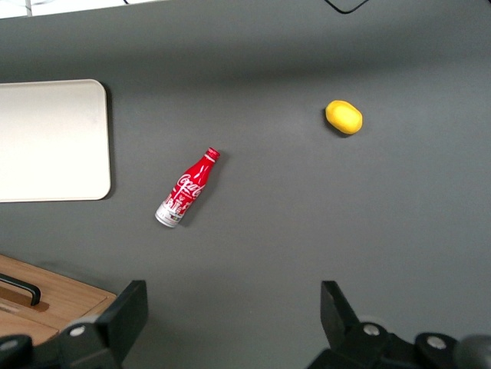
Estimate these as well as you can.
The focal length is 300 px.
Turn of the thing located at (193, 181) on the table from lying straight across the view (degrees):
53
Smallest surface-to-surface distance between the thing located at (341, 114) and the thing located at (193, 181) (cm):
24.0
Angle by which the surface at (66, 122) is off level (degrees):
0
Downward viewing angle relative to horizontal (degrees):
86
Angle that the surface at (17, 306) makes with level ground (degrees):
89
